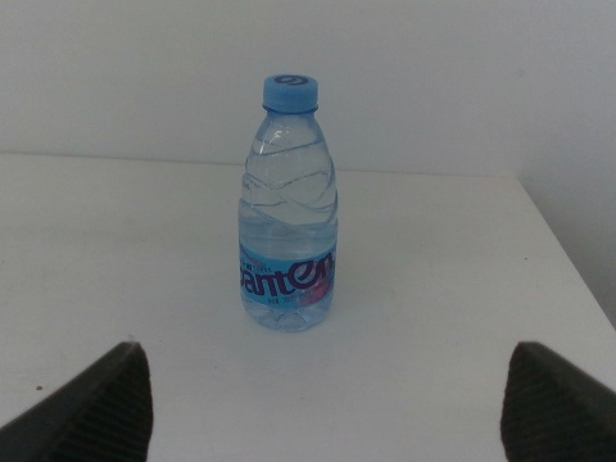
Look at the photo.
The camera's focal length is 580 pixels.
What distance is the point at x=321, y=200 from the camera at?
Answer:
35.0 cm.
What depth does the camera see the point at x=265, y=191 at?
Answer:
34.2 cm.
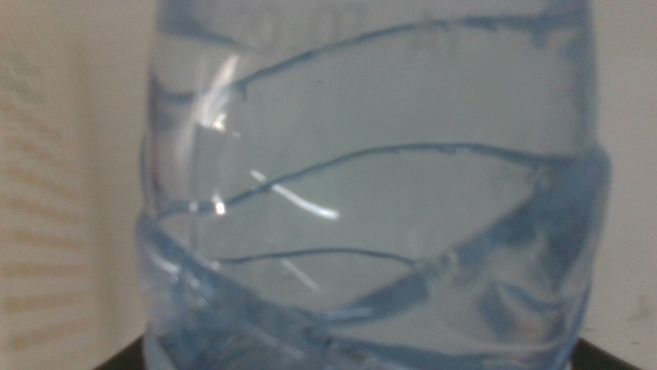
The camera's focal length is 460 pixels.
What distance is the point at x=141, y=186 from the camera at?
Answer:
31.0 cm.
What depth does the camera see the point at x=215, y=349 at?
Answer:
9.9 cm.
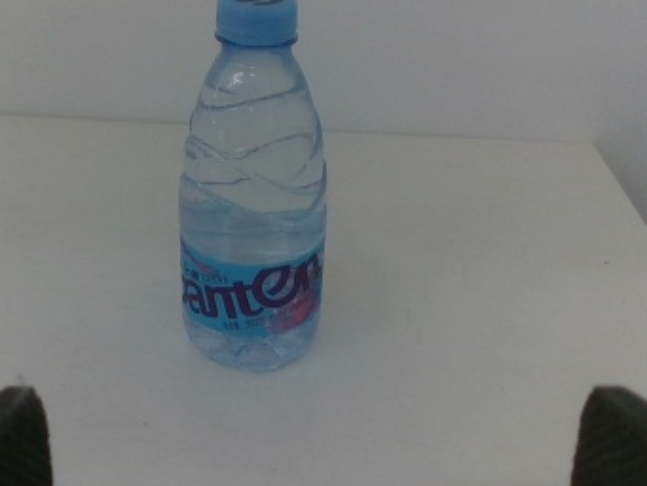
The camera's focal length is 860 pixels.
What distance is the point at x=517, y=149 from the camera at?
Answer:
63.5 cm.
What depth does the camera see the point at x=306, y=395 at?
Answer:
38.2 cm.
